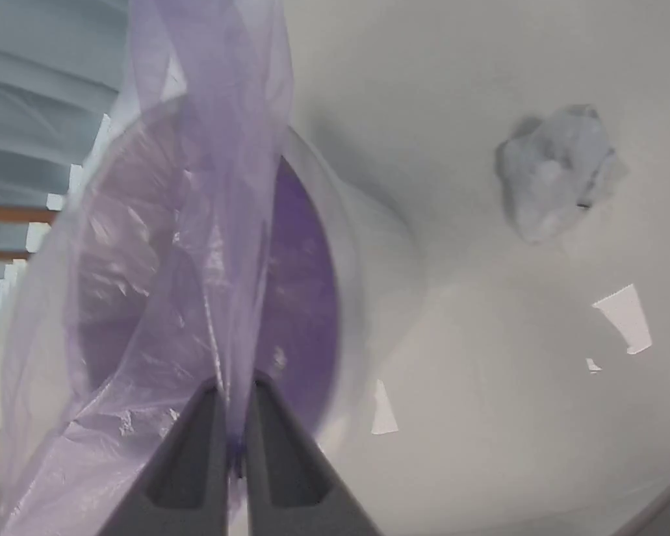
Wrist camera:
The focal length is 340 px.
Query: What depth would a depth sensor at the camera report for the spot at pixel (x=396, y=167)? Tell me briefly.
Result: Looks like 33.7 centimetres.
Query: What depth would a depth sensor at the camera report for the spot at pixel (x=483, y=301)? Answer in a sentence.
Result: The camera is 30.8 centimetres from the spot at pixel (x=483, y=301).
Query: How far from the spot at pixel (x=30, y=188) is the spot at pixel (x=483, y=301)? Tell me briefly.
Result: Roughly 89.7 centimetres.
Query: How far is the spot at pixel (x=39, y=1) from the spot at pixel (x=17, y=54)? Tell me briefly.
Result: ~8.2 centimetres
Query: I'd like to know which is nearer the camera: the spot at pixel (x=30, y=188) or the spot at pixel (x=444, y=247). Answer in a sentence.
Result: The spot at pixel (x=444, y=247) is closest.
Query: how far is it the spot at pixel (x=444, y=247) to the spot at pixel (x=453, y=473)
Tell me briefly.
Result: Roughly 22.3 centimetres in a straight line.
Query: distance camera the spot at pixel (x=39, y=1)
Tell me briefly.
Result: Close to 22.8 centimetres.
Query: Checking: how far is the spot at pixel (x=17, y=54) from my camera right now? Tell me briefly.
Result: Maybe 25.5 centimetres.
